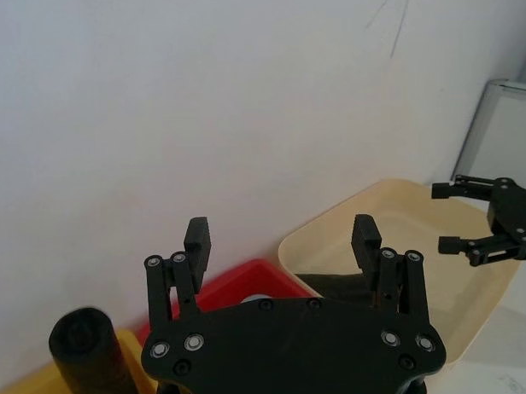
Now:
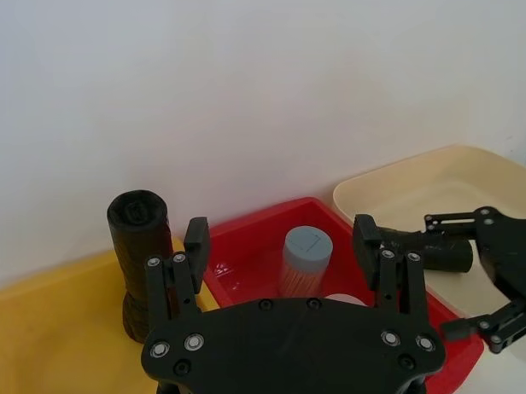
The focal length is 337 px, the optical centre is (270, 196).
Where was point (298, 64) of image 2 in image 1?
[227, 149]
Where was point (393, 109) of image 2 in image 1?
[322, 166]
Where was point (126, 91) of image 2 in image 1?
[56, 212]
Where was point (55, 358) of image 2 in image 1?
out of view
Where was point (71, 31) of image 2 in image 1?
out of view
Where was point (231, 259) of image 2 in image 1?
hidden
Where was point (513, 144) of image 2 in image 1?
[433, 168]
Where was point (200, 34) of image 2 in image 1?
[126, 146]
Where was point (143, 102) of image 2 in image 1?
[75, 218]
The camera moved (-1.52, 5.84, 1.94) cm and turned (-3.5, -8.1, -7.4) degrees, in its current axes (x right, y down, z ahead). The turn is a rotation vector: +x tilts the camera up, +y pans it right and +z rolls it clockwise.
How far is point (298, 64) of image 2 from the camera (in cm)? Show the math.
Match in image 1: (227, 149)
Lens distortion: small
With the camera's turn undone = (227, 149) rotated by (3.5, 8.1, 7.4) degrees = (282, 126)
Parallax in y = 126 − 64 = 62 px
Pixels from centre = 126 − 196 = -70 px
Depth = (focal length × move down − pixels from centre × move ahead) ÷ parallax = (337 × 5.84 − (-70) × 1.94) ÷ 62 = (1968.08 − (-135.8)) ÷ 62 = 2103.88 ÷ 62 = 33.9 cm
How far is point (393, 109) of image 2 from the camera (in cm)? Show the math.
Match in image 1: (322, 166)
Lens distortion: small
With the camera's turn undone = (322, 166) rotated by (3.5, 8.1, 7.4) degrees = (378, 154)
Parallax in y = 154 − 109 = 45 px
Pixels from centre = 154 − 196 = -42 px
Depth = (focal length × move down − pixels from centre × move ahead) ÷ parallax = (337 × 5.84 − (-42) × 1.94) ÷ 45 = (1968.08 − (-81.48)) ÷ 45 = 2049.56 ÷ 45 = 45.5 cm
